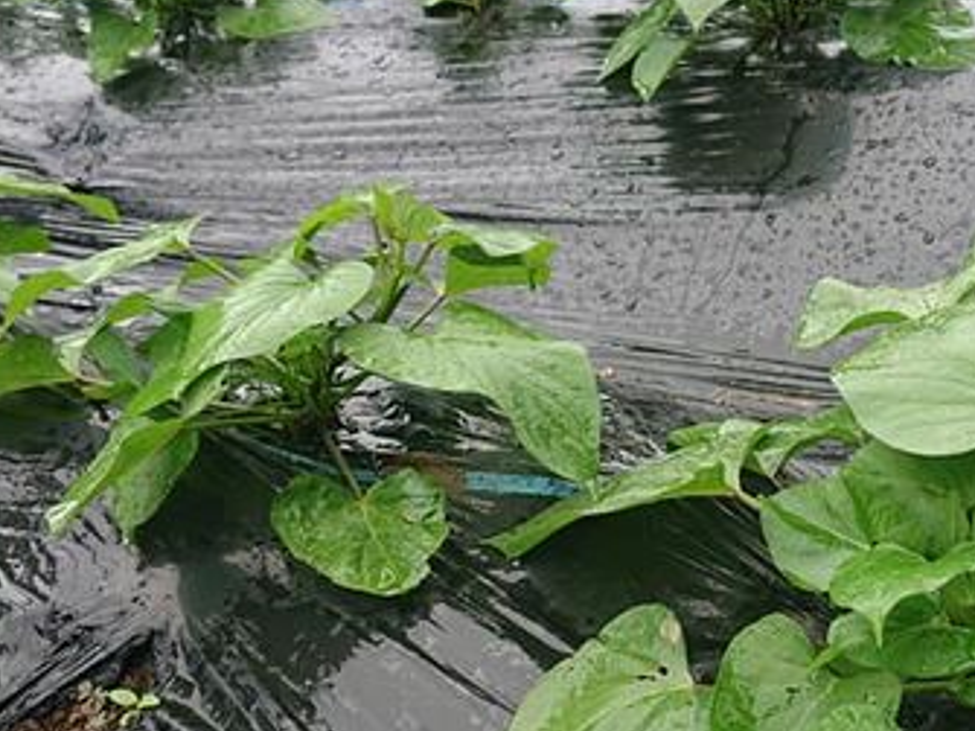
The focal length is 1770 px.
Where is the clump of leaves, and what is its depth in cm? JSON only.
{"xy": [318, 362], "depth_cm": 100.9}
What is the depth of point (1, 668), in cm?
91.1
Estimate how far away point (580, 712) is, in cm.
82.9
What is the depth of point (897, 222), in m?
1.342
